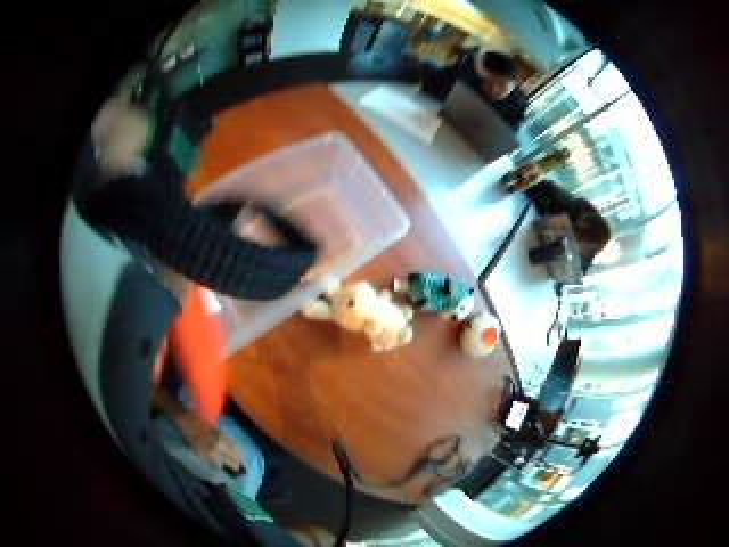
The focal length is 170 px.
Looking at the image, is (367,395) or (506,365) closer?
(367,395)

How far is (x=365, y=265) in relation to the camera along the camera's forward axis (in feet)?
1.13

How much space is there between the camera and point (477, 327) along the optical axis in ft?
1.12

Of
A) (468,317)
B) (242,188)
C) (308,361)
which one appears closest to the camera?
(242,188)

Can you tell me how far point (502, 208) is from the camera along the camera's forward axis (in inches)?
21.51

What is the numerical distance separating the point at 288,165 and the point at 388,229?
0.19 meters

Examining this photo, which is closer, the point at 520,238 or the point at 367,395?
the point at 367,395

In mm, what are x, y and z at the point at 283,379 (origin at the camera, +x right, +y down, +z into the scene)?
(-157, 212, 254)

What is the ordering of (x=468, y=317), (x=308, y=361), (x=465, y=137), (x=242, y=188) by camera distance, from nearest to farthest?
(x=242, y=188) < (x=308, y=361) < (x=468, y=317) < (x=465, y=137)

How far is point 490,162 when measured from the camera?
55.7 cm

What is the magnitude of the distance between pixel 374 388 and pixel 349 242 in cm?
30.3

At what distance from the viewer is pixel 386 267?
35.6 centimetres

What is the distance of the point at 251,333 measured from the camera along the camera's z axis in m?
0.17

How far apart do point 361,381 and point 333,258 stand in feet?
0.82

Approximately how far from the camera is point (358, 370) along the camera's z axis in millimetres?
299

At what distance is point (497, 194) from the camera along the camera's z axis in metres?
0.56

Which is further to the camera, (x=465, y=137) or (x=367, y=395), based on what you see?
(x=465, y=137)

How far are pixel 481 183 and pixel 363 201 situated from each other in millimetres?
526

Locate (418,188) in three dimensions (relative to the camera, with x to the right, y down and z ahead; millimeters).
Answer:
(128, -202, 428)

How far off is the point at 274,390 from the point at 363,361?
0.18 m

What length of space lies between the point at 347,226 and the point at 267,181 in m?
0.17

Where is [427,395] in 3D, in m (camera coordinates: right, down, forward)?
(0.135, 0.313, 0.331)

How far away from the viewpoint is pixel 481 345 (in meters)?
0.33
